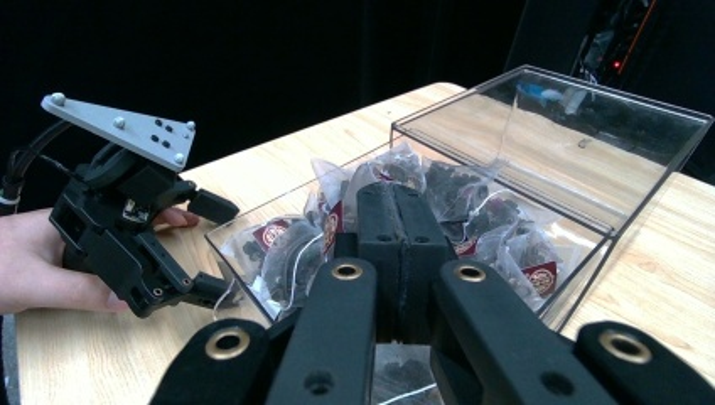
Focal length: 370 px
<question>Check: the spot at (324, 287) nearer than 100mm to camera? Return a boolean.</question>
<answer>true</answer>
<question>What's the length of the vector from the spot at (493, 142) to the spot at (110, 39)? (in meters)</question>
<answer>about 0.873m</answer>
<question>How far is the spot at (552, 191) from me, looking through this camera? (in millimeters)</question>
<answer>about 376mm</answer>
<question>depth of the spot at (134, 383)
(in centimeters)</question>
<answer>about 23.0cm</answer>
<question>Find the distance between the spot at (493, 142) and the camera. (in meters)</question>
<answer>about 0.390m</answer>
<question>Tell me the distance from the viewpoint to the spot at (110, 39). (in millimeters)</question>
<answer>about 817mm</answer>
